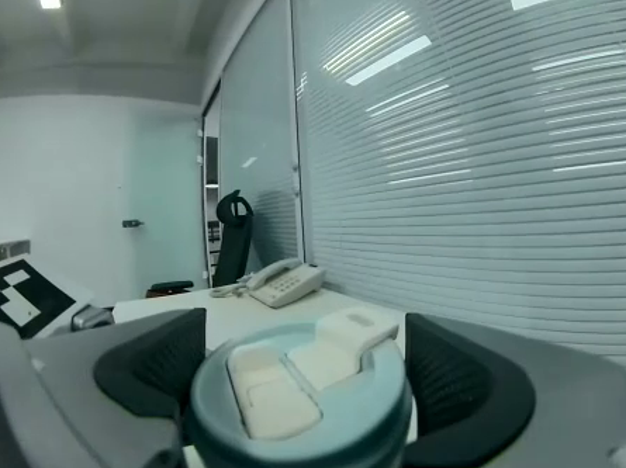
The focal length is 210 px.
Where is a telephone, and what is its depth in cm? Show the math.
Pixel: (287, 280)
Opposite edges: (253, 297), (314, 267)
Size in the image = sqrt((314 - 253)^2 + (297 - 267)^2) = 68 px
Real size ≈ 20.9 cm
Distance from the camera = focal length * real size / size in the image = 210 * 20.9 / 68 = 64.5 cm
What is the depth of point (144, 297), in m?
1.968
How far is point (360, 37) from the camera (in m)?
0.540
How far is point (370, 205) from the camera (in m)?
0.561
